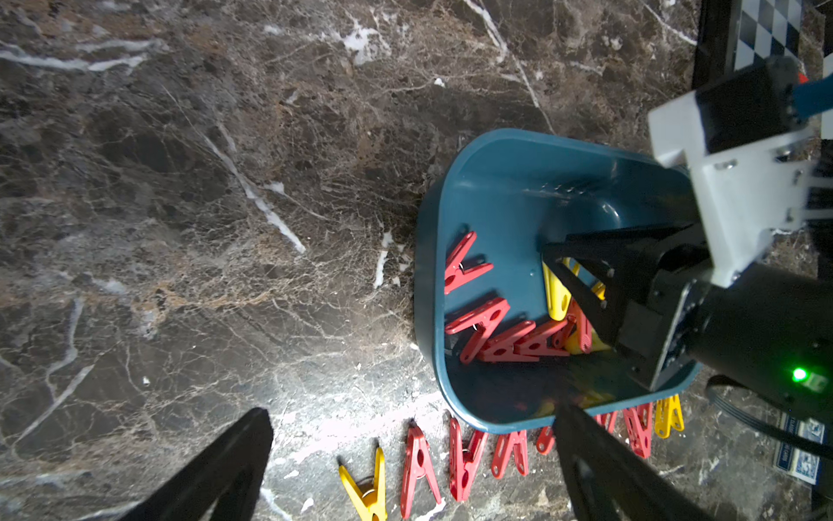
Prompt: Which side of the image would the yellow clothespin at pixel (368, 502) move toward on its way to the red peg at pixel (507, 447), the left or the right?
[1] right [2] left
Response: 1

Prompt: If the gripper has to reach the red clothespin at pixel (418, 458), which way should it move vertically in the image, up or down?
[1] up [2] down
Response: 2

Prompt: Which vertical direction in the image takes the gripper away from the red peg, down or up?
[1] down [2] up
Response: 2

